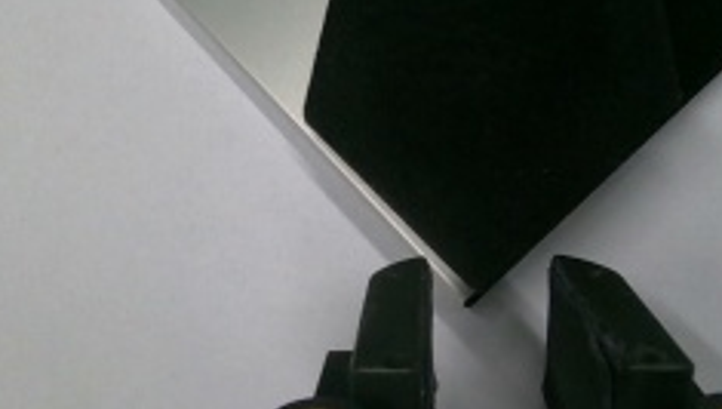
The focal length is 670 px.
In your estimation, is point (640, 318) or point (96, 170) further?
point (96, 170)

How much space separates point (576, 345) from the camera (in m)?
0.079

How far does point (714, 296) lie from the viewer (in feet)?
0.348

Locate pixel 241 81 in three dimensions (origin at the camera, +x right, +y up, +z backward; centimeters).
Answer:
(-2.4, 2.5, -14.4)

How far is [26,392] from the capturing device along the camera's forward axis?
0.436 feet

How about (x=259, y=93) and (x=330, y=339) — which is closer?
(x=330, y=339)

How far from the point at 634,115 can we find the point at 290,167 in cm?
6.6

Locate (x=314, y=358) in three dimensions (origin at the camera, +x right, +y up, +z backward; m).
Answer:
(-0.008, -0.028, -0.120)

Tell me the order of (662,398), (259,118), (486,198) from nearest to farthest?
(662,398) < (486,198) < (259,118)

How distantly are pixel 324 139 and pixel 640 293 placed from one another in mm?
66

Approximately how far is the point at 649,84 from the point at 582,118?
1.4cm

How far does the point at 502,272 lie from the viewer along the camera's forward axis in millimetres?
115

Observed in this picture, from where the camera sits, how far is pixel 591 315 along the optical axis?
7.7 cm

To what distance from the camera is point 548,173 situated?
117mm

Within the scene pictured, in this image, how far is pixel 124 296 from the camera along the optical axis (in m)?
0.134

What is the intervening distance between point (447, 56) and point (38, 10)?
9.7 centimetres

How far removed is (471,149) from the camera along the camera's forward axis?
4.83 inches

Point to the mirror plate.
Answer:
[505, 66]
